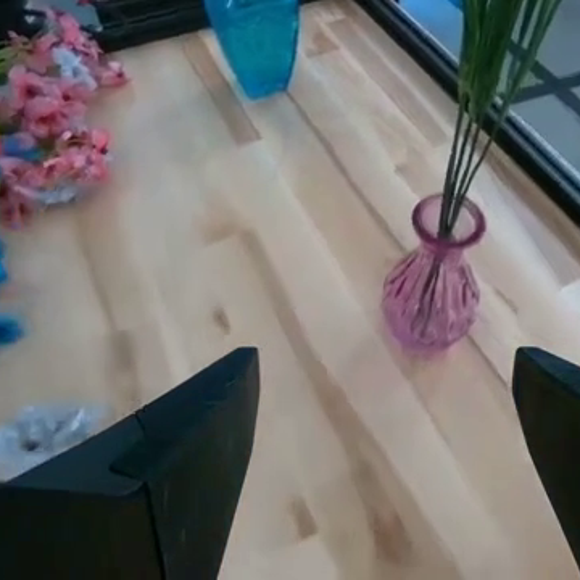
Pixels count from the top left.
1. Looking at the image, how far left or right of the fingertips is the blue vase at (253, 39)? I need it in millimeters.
left: 94
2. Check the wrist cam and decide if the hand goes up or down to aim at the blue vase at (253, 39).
up
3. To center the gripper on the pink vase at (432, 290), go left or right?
right
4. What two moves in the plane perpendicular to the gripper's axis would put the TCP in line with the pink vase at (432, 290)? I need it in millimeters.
right: 35 and down: 51
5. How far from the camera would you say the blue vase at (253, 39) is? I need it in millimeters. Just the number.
449
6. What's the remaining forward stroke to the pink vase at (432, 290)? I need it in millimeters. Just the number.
177
